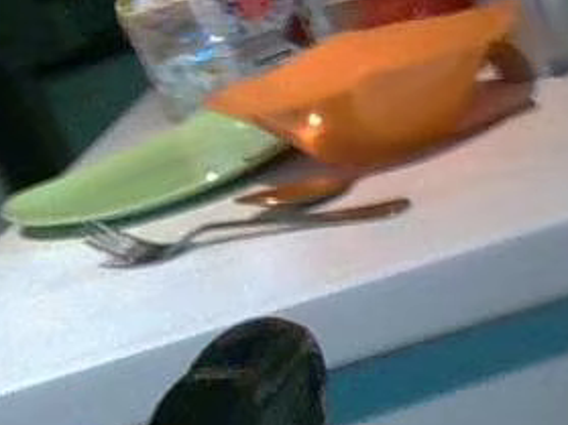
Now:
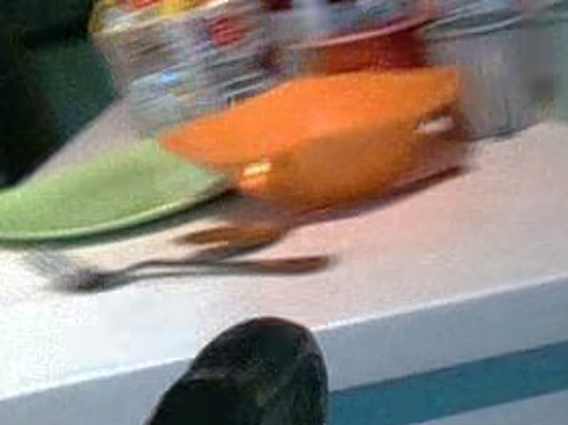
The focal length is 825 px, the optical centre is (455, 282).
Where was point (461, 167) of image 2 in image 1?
[527, 104]
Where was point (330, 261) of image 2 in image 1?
[404, 204]
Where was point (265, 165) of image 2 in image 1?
[320, 118]
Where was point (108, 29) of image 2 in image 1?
[136, 10]
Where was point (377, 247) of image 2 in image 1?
[457, 184]
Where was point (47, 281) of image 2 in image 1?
[102, 259]
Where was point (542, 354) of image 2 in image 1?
out of view
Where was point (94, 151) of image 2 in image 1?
[124, 145]
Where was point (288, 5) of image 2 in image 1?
out of view
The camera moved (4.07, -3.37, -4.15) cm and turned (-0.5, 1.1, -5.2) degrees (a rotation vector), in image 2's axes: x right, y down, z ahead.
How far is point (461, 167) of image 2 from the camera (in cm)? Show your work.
Same point in image 1: (527, 104)
Lens distortion: small
Without the rotation = (527, 104) rotated by (0.5, -1.1, 5.2) degrees = (527, 103)
Parallax in x = 527 - 461 = 66 px
Pixels from centre = 527 - 455 = 72 px
Depth = (focal length * move right - pixels from centre * move ahead) / parallax = (825 * 4.07 - 72 * (-4.15)) / 66 = (3357.75 - (-298.8)) / 66 = 3656.55 / 66 = 55.4 cm
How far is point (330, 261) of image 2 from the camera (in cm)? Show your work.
Same point in image 1: (404, 204)
Lens distortion: small
Without the rotation = (404, 204) rotated by (0.5, -1.1, 5.2) degrees = (396, 192)
Parallax in y = 192 - 261 = -69 px
Pixels from centre = 192 - 282 = -90 px
Depth = (focal length * move down - pixels from centre * move ahead) / parallax = (825 * (-3.37) - (-90) * (-4.15)) / (-69) = (-2780.25 - 373.5) / (-69) = -3153.75 / (-69) = 45.7 cm
